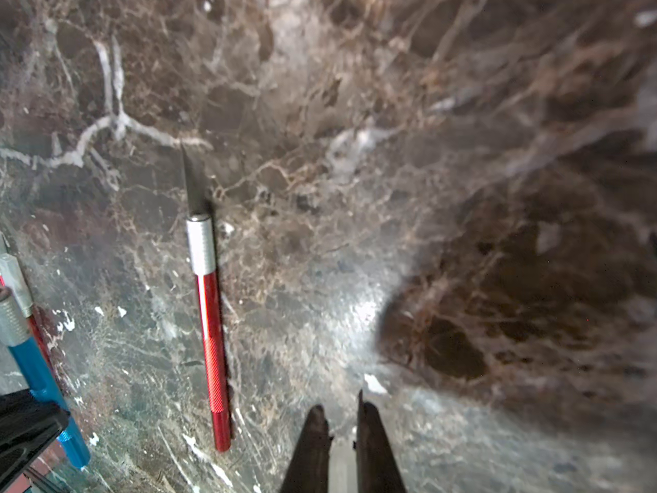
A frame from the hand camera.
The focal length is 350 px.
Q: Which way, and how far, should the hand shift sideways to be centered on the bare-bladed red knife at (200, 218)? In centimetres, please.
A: 4.8 cm to the left
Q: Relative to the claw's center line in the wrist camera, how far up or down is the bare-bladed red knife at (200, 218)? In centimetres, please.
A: 3.6 cm up
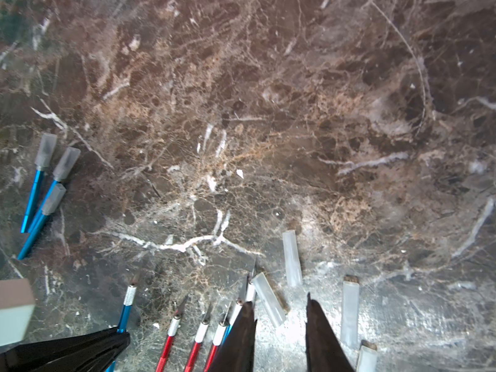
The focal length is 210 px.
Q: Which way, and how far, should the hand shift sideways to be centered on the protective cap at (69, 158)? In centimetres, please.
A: 25.1 cm to the left
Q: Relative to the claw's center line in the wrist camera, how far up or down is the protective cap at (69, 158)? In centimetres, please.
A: 1.0 cm up
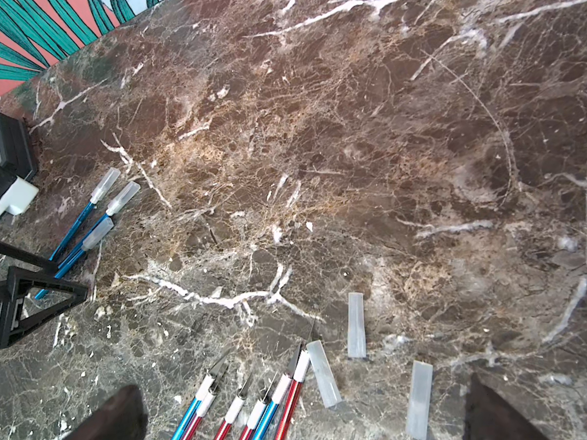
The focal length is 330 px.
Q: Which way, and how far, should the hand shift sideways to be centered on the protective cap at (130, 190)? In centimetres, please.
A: 19.4 cm to the left
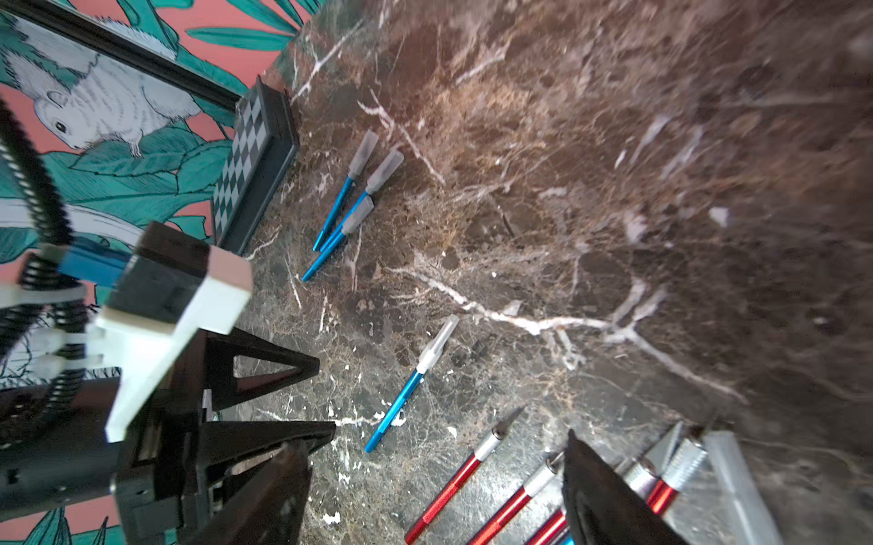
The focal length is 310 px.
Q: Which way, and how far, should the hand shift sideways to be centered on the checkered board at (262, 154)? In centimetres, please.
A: 23.4 cm to the left
